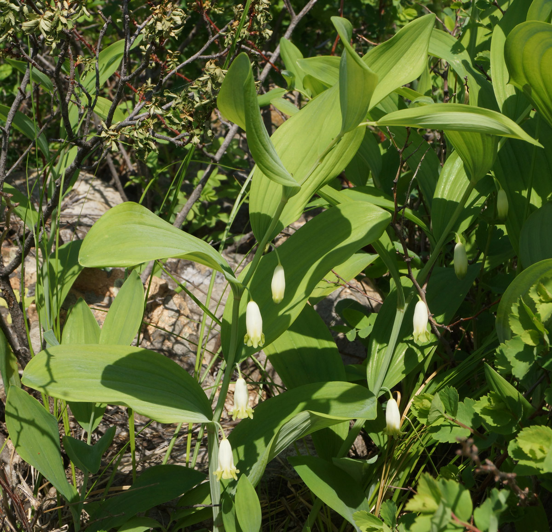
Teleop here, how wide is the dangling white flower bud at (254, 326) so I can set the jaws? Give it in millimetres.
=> About 8 mm across.
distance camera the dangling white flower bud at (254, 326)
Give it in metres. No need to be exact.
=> About 0.34 m.
